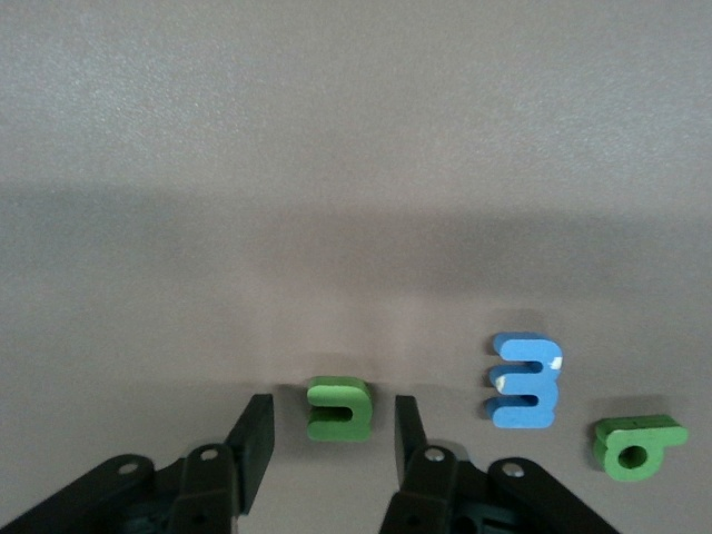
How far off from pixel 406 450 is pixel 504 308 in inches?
2.62

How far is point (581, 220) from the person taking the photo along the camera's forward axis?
155mm

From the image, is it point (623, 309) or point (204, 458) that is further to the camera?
point (623, 309)

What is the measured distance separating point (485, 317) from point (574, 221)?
0.047 metres

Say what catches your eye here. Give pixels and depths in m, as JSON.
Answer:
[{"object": "green letter", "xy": [339, 408], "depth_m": 0.168}]

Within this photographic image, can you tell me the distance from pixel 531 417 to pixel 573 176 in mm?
91

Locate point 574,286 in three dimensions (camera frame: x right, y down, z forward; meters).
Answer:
(0.080, 0.006, 0.161)

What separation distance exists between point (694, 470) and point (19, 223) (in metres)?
0.280

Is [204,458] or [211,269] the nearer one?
[204,458]

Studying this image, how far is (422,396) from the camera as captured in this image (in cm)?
16.9

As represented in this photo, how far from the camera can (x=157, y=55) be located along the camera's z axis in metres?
0.138

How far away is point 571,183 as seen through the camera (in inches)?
5.98

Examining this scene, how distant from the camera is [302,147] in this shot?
5.75 inches

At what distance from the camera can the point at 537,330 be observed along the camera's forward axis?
0.164m

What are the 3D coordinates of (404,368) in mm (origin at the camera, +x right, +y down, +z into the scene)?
(17, 37, 166)

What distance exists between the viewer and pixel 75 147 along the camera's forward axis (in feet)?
0.470

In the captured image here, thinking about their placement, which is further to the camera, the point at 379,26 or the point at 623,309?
the point at 623,309

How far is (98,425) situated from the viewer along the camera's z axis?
0.166m
